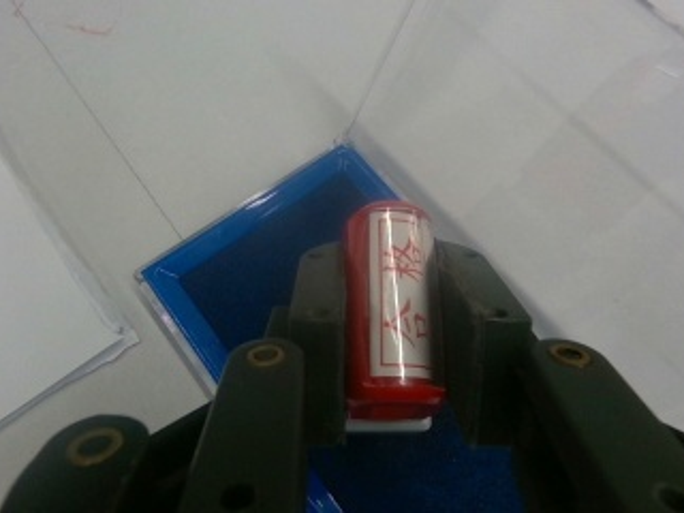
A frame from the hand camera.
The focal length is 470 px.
The z-distance from the camera to the surface at x=118, y=255 is 16 centimeters.
The z-distance from the camera to the surface at x=623, y=407 is 6 centimeters.
The z-distance from the camera to the surface at x=101, y=140 is 18 centimeters.
The z-distance from the camera to the surface at x=75, y=385 is 15 centimeters.
